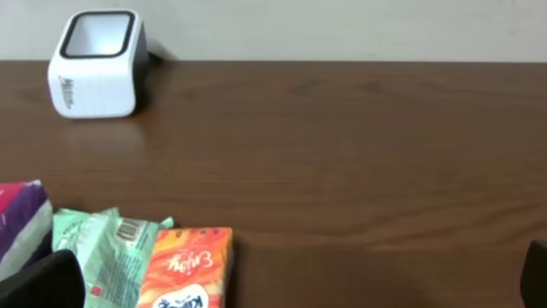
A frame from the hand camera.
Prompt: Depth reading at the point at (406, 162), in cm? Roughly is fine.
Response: Relative to the camera, the point at (406, 162) sits at a depth of 40 cm.

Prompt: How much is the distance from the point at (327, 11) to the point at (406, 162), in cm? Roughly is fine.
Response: The 3D distance between the point at (327, 11) and the point at (406, 162) comes to 26 cm.

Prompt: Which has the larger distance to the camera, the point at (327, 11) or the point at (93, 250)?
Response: Of the point at (327, 11) and the point at (93, 250), the camera is farther from the point at (327, 11).

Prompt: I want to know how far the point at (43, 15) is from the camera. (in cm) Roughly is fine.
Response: The distance from the camera to the point at (43, 15) comes out to 59 cm.

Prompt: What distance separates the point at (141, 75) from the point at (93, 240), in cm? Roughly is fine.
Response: The estimated distance from the point at (93, 240) to the point at (141, 75) is 27 cm.

